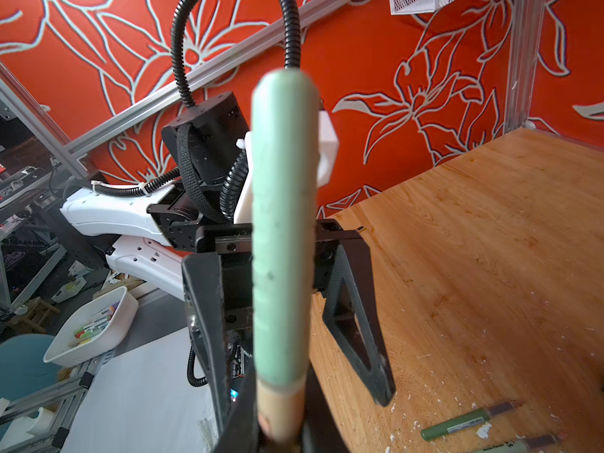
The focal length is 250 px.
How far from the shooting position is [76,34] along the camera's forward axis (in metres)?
0.432

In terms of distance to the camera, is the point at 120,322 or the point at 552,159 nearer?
the point at 552,159

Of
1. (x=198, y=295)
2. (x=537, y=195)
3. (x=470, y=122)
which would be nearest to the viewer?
(x=198, y=295)

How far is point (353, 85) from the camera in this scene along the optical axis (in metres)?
0.598

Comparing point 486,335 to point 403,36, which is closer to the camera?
point 486,335

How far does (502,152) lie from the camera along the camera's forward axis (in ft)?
2.150

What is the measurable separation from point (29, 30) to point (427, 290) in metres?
0.846

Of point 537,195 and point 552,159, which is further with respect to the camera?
point 552,159

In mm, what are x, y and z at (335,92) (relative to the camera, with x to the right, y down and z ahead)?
(76, -294, 599)

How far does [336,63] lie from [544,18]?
43.4cm

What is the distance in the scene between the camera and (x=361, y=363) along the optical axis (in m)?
0.142

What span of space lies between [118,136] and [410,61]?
27.11 inches

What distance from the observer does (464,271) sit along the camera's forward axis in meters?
0.475

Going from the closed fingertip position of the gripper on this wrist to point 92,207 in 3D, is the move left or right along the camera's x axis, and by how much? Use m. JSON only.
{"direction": "left", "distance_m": 0.283}

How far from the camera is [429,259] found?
518 mm

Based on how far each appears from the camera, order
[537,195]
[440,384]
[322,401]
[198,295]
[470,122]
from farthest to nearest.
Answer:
[470,122] > [537,195] > [440,384] > [198,295] > [322,401]

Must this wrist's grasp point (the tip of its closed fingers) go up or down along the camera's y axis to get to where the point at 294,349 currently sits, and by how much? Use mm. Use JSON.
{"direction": "up", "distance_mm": 24}

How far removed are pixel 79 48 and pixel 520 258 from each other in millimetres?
874

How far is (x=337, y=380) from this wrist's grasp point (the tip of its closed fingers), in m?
0.374

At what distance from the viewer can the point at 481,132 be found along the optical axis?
0.738 metres

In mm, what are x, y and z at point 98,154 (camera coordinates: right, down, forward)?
(-480, -159, 553)

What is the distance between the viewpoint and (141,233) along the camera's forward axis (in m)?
0.351

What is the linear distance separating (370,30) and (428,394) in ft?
2.056

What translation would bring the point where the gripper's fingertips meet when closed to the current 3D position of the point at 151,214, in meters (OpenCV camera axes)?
(-0.192, -0.063, 0.224)

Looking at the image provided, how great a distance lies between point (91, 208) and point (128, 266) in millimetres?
94

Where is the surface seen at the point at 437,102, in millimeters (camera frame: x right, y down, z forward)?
(336, -292, 665)

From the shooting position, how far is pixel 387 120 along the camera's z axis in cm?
66.5
